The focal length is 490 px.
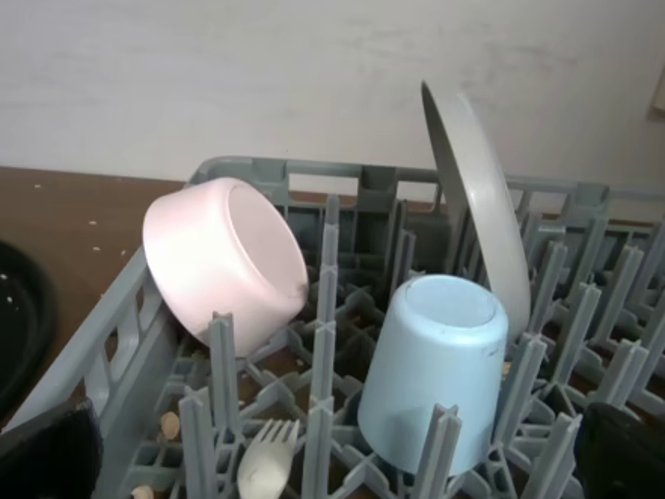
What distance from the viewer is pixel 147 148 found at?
0.62 meters

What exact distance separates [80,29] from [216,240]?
434 mm

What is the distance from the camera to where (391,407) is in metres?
0.25

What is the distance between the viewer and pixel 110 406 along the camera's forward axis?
0.23 meters

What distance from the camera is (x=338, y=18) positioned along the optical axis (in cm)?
53.4

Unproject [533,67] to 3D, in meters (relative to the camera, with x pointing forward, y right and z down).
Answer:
(0.546, 0.226, -0.205)

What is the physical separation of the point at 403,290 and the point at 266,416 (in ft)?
0.39

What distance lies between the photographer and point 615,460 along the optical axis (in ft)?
0.27

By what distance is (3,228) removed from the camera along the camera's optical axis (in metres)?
0.49

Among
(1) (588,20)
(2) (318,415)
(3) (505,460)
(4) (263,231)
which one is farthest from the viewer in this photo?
(1) (588,20)

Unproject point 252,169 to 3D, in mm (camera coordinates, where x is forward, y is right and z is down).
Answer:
(430, -70, -70)

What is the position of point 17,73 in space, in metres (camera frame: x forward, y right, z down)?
(0.581, -0.379, -0.212)

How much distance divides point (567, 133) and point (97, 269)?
53.4 cm

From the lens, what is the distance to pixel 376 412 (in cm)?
25.5

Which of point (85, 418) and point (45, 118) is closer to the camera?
point (85, 418)

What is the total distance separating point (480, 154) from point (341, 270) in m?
0.21

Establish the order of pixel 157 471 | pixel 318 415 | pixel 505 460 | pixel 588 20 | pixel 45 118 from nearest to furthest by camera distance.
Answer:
pixel 318 415
pixel 157 471
pixel 505 460
pixel 588 20
pixel 45 118

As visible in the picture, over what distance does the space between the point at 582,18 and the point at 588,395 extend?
1.337 ft

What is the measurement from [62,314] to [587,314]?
1.234 ft

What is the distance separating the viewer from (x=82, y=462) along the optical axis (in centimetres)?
8.9

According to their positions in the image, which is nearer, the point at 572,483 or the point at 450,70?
the point at 572,483

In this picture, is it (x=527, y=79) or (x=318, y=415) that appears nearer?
(x=318, y=415)

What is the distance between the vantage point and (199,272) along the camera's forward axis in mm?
269
